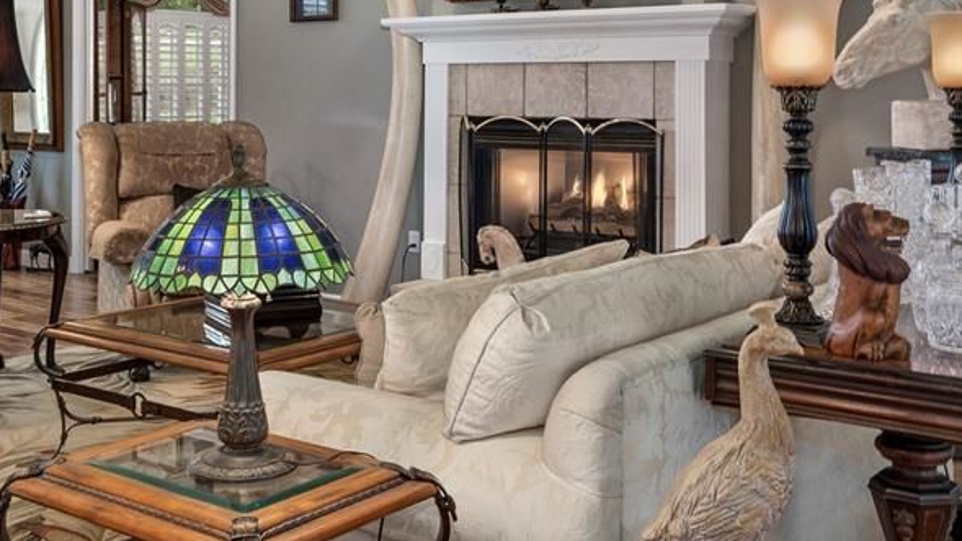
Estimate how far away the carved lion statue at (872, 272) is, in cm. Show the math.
Edges: (868, 203), (866, 361)
Actual span ~ 27.3 cm
Span in the image = sqrt((868 - 866)**2 + (361 - 203)**2) = 158 px
Focal length ~ 1210 px
Depth = focal length * actual span / span in the image = 1210 * 27.3 / 158 = 209.1 cm
